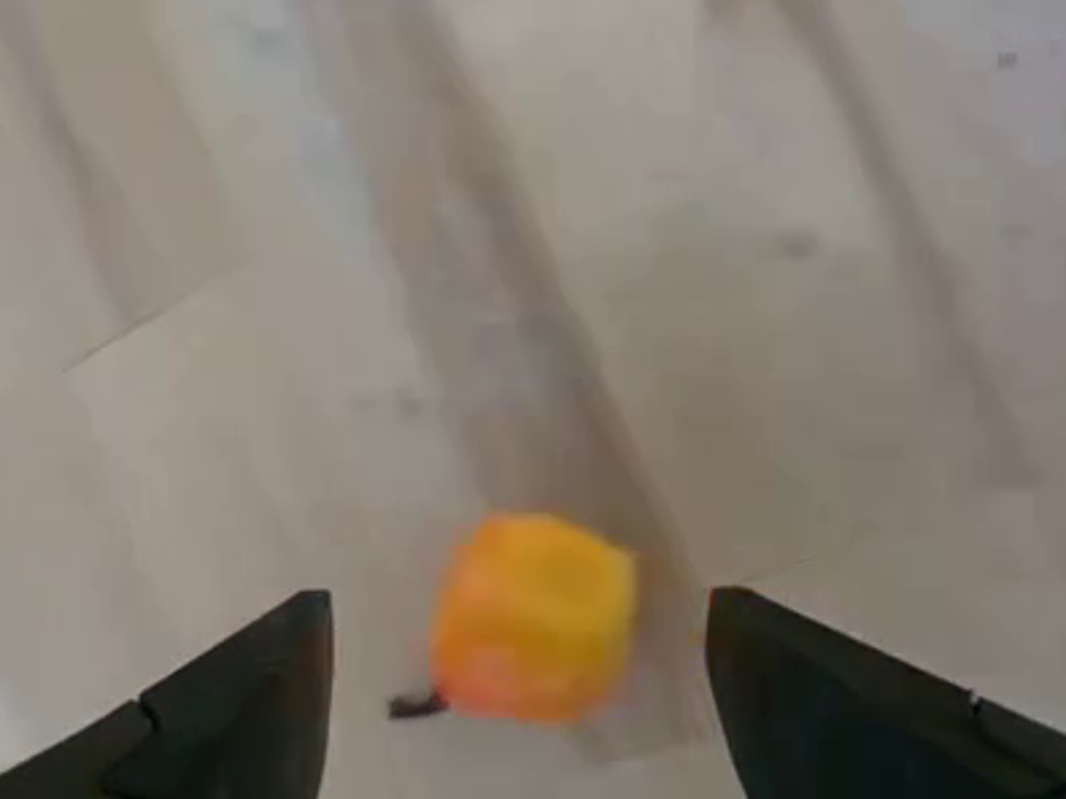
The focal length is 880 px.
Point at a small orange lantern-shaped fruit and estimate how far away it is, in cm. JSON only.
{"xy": [533, 622], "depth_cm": 11.1}
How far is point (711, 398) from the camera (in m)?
0.126
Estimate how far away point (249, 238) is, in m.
0.147
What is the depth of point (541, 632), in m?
0.111
